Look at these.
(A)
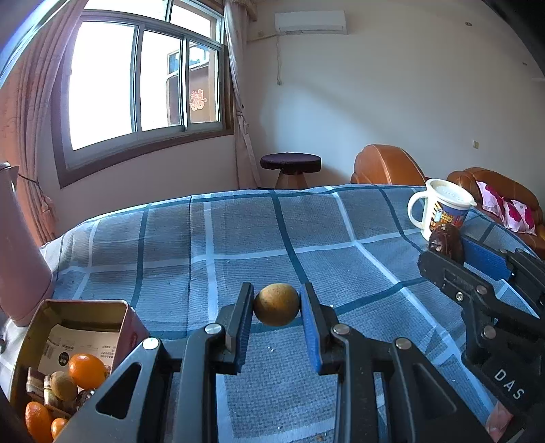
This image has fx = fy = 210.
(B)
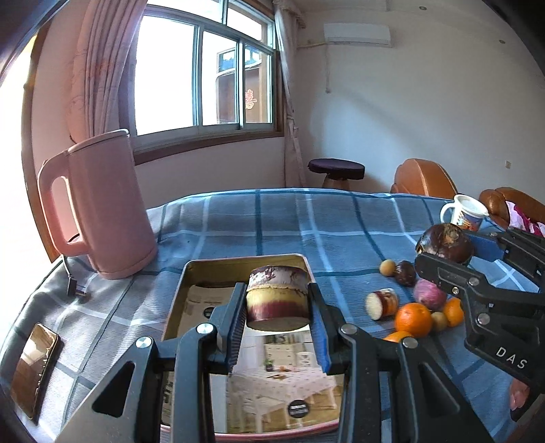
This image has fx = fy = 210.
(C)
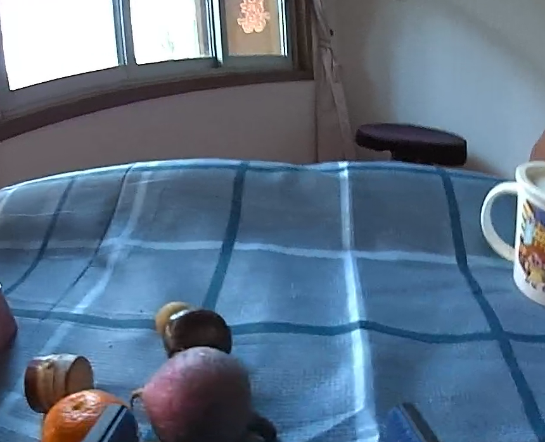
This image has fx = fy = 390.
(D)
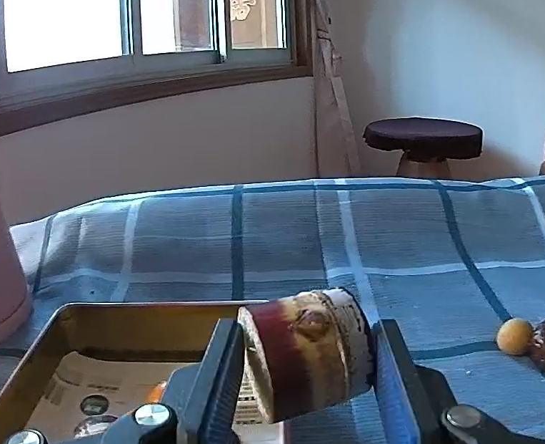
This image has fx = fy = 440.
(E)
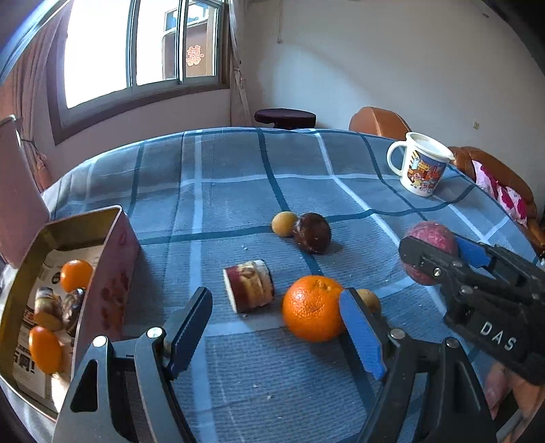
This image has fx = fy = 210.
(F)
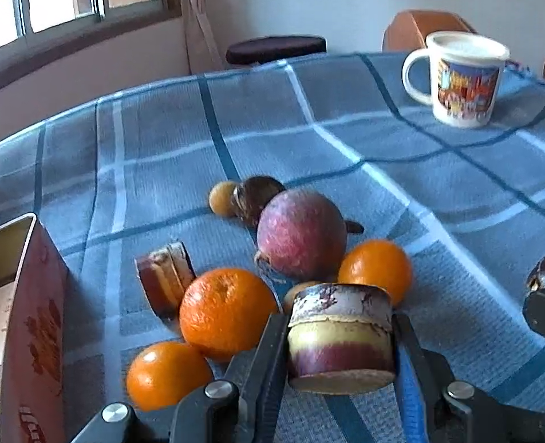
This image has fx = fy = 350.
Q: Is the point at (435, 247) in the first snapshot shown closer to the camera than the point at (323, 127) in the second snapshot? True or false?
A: true
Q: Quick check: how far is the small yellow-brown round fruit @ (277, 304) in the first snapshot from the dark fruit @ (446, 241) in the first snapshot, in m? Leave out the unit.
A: 0.11
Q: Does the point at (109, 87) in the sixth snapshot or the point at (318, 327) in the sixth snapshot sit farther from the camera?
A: point at (109, 87) in the sixth snapshot
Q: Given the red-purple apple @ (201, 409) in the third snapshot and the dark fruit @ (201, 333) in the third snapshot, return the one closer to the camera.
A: red-purple apple
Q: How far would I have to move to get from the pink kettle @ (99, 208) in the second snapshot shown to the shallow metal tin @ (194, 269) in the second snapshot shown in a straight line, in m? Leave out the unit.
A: 0.18
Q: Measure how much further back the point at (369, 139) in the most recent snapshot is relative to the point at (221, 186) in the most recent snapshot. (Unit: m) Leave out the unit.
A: 0.08
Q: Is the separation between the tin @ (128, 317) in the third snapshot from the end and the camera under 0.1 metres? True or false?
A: false
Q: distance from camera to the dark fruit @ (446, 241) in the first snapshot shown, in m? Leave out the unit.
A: 0.10
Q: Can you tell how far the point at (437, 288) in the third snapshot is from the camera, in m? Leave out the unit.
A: 0.28
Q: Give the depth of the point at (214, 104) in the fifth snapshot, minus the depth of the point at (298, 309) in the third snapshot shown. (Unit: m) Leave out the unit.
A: 1.47
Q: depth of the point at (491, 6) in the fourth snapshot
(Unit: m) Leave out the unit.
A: 2.06
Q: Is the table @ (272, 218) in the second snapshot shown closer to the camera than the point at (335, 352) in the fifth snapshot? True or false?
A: false
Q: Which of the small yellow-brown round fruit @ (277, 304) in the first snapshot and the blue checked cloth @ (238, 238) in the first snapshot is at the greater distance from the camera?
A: blue checked cloth
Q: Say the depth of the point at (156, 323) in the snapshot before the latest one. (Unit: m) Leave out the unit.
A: 0.13
